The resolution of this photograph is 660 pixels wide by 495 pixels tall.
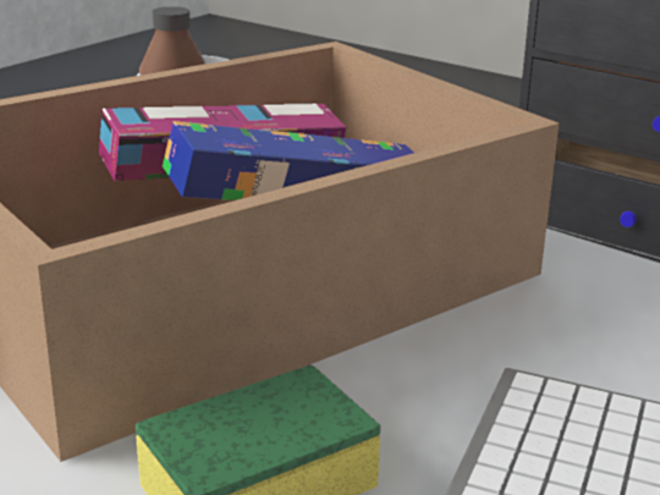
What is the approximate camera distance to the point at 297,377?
0.563 metres

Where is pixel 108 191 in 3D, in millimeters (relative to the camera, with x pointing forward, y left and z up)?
(800, 173, 44)

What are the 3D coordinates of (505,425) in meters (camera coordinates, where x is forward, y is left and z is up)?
(0.566, -0.098, -0.099)

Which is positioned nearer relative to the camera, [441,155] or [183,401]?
[183,401]

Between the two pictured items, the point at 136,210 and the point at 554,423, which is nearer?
the point at 554,423

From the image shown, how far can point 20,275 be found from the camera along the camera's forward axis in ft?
1.746

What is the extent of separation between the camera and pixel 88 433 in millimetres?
562

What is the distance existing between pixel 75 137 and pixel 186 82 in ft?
0.326

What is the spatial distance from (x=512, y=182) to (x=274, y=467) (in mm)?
301

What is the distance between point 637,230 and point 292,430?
143.7cm

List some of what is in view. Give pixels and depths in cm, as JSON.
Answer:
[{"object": "sponge", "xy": [258, 455], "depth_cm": 50.1}, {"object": "box", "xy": [260, 159], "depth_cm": 69.2}]

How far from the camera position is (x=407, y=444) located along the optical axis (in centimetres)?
57.6

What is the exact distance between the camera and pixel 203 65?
0.822 meters

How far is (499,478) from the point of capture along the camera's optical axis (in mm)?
524

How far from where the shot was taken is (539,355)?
66.2 centimetres

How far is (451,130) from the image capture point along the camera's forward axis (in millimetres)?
785

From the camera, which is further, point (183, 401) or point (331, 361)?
point (331, 361)

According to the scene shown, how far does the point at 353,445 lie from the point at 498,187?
9.84 inches
